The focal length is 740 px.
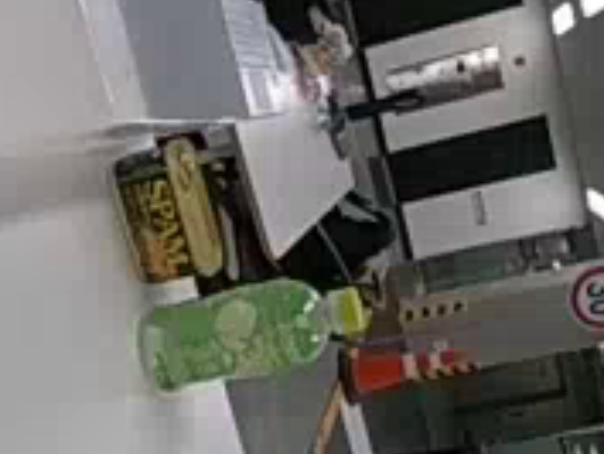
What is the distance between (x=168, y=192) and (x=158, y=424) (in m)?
0.17

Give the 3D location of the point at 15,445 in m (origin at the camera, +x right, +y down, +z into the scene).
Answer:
(-0.144, 0.110, 0.369)

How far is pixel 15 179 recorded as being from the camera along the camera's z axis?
1.394 feet

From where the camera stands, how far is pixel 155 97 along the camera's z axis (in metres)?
0.62

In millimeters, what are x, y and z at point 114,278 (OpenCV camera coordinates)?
(-129, 36, 511)

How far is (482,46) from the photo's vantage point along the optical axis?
10463mm

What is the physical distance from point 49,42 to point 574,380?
1216.9 centimetres

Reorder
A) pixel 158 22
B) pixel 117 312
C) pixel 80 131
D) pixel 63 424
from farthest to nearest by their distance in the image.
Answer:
pixel 158 22 > pixel 117 312 > pixel 63 424 > pixel 80 131

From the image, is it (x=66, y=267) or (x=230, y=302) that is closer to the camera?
(x=66, y=267)

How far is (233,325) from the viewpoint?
0.51 meters

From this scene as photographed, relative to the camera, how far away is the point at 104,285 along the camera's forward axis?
494 millimetres

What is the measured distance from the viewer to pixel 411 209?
1114.5 centimetres

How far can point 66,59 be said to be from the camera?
1.156ft

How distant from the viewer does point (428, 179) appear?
36.168 ft

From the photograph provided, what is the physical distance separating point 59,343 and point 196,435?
186mm

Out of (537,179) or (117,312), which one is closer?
(117,312)

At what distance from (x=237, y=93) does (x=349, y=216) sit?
1644 mm

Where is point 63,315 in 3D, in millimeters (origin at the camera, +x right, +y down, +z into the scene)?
(-142, 53, 440)

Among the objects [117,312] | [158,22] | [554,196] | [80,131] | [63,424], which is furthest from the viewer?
[554,196]

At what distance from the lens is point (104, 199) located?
1.717 feet

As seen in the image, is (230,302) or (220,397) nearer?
(230,302)

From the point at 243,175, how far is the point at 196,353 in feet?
2.65

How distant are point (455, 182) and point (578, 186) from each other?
173.6cm
